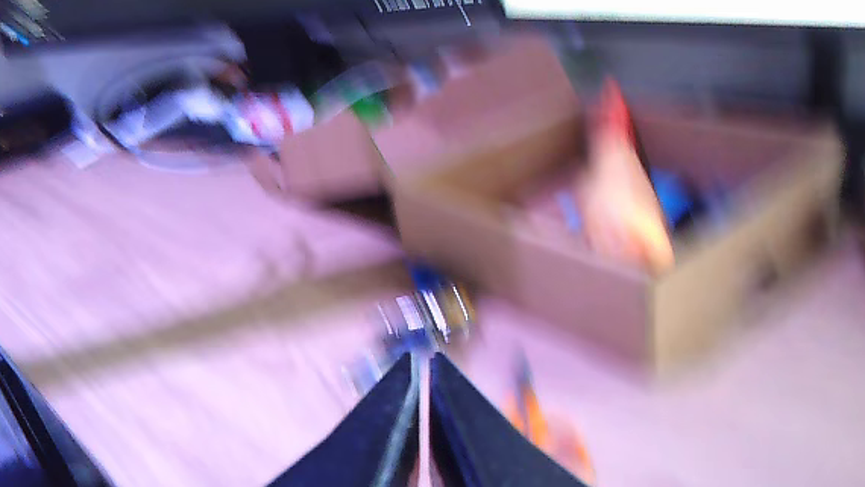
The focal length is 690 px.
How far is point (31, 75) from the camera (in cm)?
109.7
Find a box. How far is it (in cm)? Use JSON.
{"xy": [336, 161], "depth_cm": 53.5}
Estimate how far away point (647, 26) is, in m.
0.579
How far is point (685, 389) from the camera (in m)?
0.347
